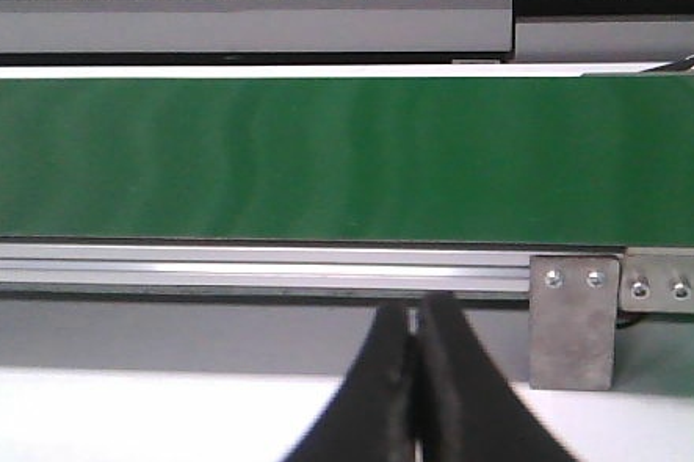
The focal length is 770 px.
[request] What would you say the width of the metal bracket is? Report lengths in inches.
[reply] 1.3 inches.
